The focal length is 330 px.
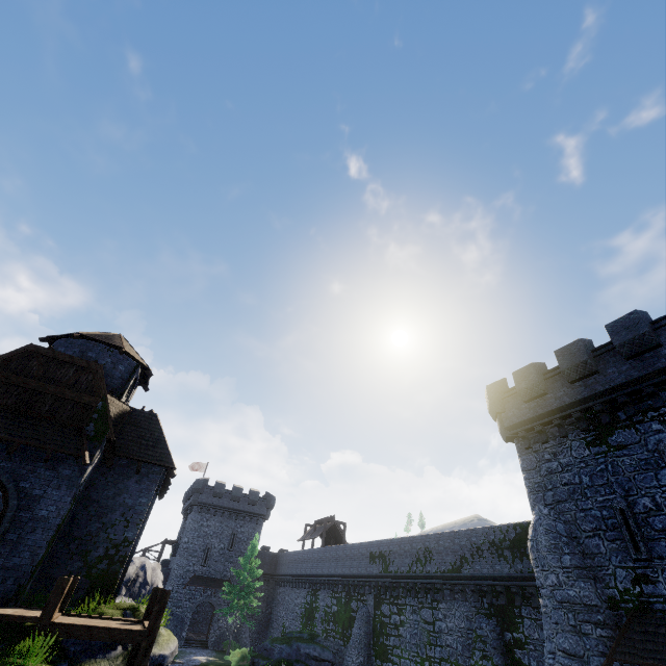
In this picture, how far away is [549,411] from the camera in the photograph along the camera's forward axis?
16812 mm

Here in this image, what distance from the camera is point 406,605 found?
24953 millimetres

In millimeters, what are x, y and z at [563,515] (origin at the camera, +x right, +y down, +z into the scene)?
(10394, 8235, 15016)

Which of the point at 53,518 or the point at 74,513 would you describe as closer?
the point at 53,518

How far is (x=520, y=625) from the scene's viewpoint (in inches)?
696

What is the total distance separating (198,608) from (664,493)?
2183 inches

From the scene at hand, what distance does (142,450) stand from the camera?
57.8 feet

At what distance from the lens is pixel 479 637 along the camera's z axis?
18500 mm

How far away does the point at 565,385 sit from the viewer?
16.6m

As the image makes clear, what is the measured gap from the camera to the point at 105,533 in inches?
606

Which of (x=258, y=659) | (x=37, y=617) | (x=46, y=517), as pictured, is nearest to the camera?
(x=37, y=617)

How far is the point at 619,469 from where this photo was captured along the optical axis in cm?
1379

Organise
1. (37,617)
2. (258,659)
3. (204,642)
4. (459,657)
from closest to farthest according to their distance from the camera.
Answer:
(37,617) → (459,657) → (258,659) → (204,642)

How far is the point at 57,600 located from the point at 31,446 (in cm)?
634

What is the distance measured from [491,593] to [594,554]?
8993 mm

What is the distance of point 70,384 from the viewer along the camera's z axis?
15.3 m

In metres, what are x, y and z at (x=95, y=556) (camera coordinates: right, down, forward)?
(-10.60, 9.95, 14.84)

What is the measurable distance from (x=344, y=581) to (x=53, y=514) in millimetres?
28308

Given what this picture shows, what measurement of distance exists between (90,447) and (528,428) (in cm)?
2106

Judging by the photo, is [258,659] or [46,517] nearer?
[46,517]

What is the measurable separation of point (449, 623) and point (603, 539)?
44.2 feet

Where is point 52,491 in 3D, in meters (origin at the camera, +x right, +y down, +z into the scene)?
(-10.99, 6.22, 13.05)

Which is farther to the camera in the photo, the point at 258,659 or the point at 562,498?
the point at 258,659
